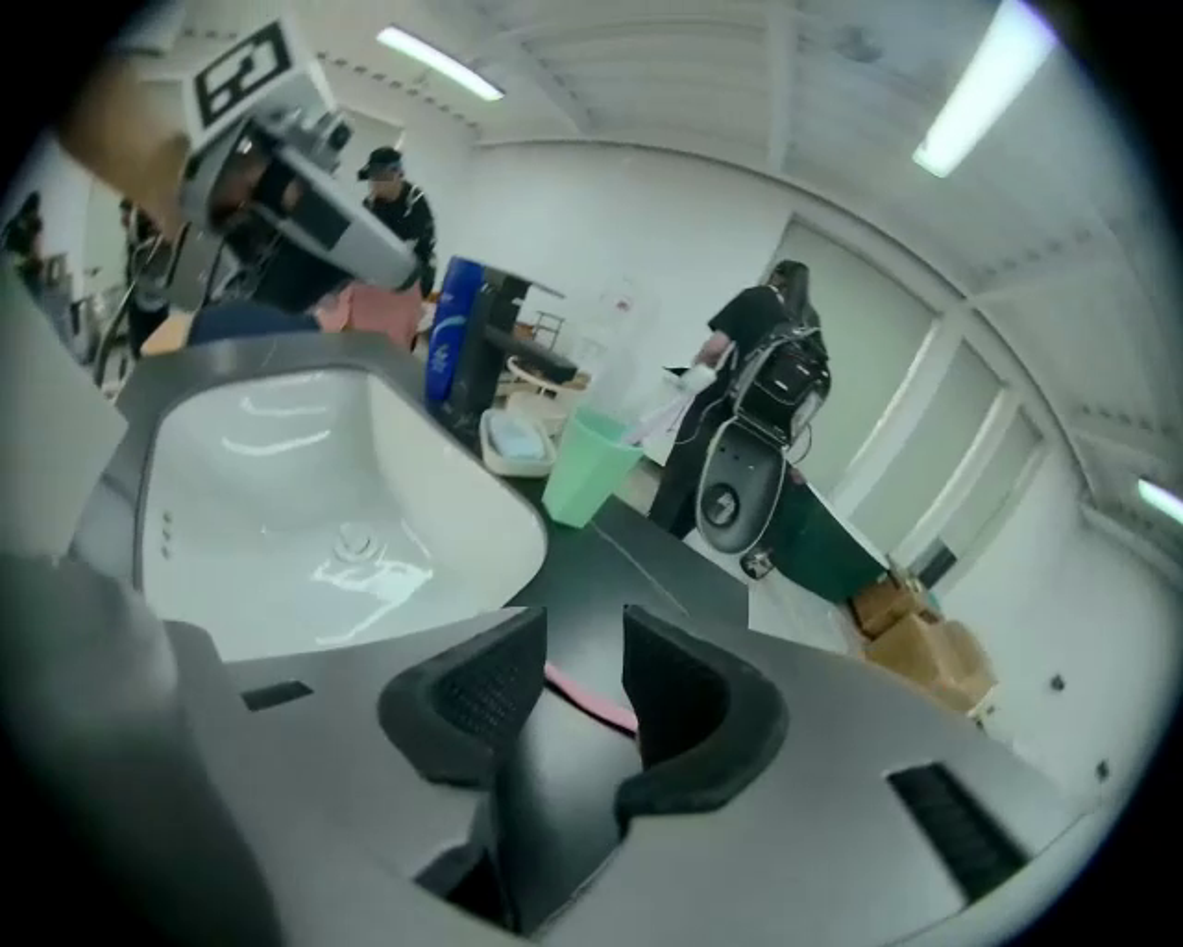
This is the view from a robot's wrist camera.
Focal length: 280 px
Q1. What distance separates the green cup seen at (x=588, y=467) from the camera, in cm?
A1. 21.2 centimeters

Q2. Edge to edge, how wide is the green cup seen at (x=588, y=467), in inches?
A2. 2.2 inches

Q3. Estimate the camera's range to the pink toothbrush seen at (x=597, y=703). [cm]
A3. 12.6 centimeters

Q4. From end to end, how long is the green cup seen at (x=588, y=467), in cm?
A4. 10.8 centimeters

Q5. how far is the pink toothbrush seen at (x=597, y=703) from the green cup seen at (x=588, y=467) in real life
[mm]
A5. 156 millimeters

